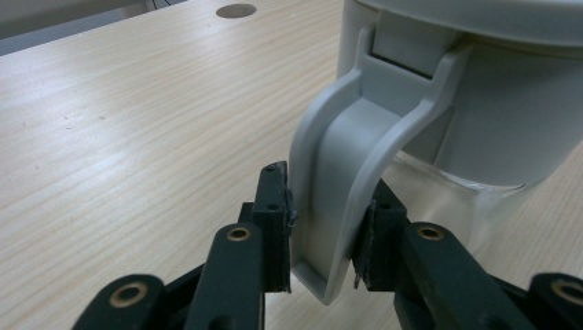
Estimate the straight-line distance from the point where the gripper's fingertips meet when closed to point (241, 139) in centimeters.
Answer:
9.8

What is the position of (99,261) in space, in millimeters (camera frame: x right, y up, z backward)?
(-91, -46, -141)

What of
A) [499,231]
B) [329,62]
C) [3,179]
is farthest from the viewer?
[329,62]

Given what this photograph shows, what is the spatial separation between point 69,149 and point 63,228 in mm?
68

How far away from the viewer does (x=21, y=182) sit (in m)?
0.177

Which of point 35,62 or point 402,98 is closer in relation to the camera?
point 402,98

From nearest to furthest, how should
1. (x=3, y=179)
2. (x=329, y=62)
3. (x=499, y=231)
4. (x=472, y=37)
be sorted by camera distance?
(x=472, y=37)
(x=499, y=231)
(x=3, y=179)
(x=329, y=62)

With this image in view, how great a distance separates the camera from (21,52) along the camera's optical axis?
30.2cm

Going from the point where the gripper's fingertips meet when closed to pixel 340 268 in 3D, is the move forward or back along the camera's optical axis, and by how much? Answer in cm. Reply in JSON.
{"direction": "back", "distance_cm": 3.7}

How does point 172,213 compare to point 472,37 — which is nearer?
point 472,37

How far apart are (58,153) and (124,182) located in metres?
0.060

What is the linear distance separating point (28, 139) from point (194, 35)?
18.4cm

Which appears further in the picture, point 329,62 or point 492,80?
point 329,62

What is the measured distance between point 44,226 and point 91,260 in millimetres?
39

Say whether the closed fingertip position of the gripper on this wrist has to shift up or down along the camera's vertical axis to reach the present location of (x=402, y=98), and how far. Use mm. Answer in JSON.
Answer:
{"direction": "up", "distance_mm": 21}

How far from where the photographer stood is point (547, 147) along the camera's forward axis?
0.195 feet

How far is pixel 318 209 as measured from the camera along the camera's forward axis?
75 millimetres

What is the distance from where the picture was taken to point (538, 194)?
0.161 metres

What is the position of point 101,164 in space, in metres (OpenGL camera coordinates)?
(-0.119, 0.001, -0.186)

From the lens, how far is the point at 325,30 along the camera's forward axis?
0.315 meters

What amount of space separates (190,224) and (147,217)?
0.024 metres

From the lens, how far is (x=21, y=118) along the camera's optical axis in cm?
22.2

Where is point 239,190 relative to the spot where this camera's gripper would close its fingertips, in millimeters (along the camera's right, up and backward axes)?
(-39, -7, -55)

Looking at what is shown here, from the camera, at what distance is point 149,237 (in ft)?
0.490

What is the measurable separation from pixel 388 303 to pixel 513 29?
11.3 centimetres

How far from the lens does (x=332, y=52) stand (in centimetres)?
28.0

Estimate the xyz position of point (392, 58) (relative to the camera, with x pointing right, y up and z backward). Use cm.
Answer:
(2.1, 2.2, -6.1)
